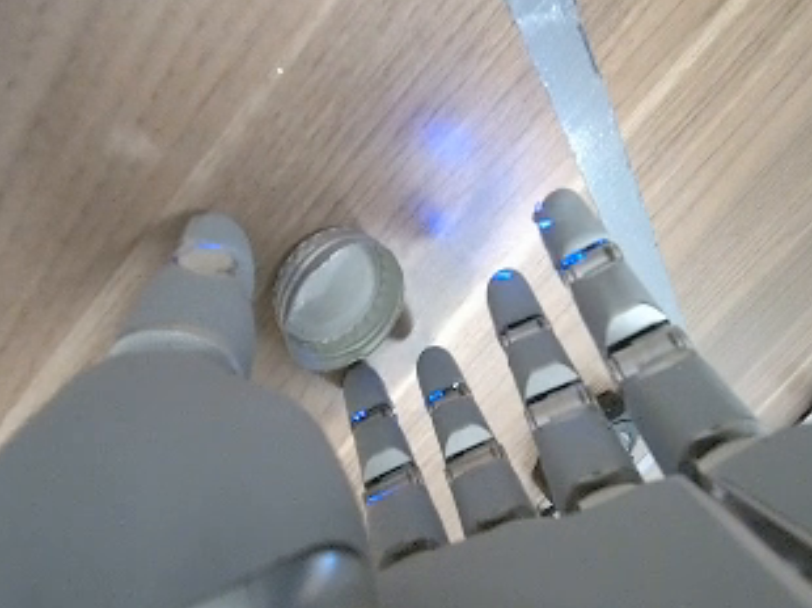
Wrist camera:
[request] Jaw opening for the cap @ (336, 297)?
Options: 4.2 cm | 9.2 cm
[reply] 4.2 cm
